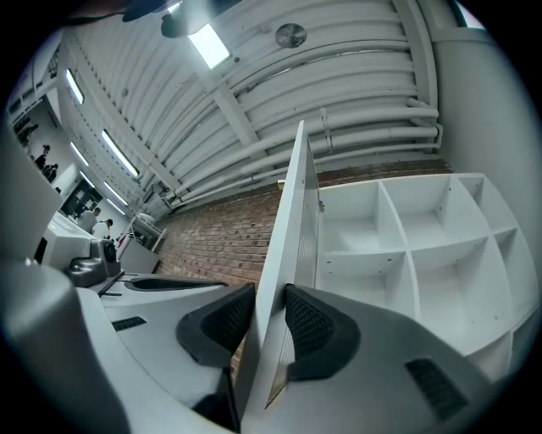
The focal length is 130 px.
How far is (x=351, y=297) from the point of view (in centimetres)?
42.3

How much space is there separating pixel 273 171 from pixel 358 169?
2.605ft

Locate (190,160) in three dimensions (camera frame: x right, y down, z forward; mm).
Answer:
(-1294, -967, 1759)

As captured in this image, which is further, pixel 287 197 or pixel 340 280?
pixel 340 280

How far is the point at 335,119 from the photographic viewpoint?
2.386ft

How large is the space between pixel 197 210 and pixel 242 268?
154.0 cm

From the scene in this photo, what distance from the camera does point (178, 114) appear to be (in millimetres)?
1162

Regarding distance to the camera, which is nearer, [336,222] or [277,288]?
[277,288]

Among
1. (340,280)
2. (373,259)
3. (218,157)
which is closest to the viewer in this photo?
(373,259)

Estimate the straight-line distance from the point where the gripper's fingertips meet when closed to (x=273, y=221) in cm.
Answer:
89.7

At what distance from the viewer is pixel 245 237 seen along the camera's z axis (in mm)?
1032

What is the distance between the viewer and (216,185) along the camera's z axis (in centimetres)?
151.8

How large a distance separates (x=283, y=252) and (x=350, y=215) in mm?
658

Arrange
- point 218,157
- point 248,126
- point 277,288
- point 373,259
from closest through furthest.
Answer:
point 277,288 → point 373,259 → point 248,126 → point 218,157

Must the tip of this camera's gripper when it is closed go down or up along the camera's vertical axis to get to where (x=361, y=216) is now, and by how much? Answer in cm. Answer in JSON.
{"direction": "up", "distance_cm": 7.4}

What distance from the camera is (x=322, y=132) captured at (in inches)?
35.86

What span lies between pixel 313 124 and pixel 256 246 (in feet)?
3.34

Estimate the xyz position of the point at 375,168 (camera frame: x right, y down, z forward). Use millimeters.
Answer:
(897, -450, 876)

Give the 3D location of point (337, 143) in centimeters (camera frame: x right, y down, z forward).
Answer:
(52.0, -60.3, 85.0)

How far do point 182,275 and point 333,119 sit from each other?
6.251ft

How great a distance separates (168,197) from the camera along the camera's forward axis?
1993mm

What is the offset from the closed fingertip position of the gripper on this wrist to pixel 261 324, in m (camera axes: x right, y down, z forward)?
(-0.001, 0.030, -0.020)

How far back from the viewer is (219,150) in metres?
1.55

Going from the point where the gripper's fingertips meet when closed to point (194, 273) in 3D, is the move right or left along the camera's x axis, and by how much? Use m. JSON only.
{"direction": "left", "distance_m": 0.706}

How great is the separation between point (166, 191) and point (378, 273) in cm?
361.9

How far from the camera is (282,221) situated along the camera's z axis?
4.72 inches

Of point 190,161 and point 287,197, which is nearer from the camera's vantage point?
point 287,197
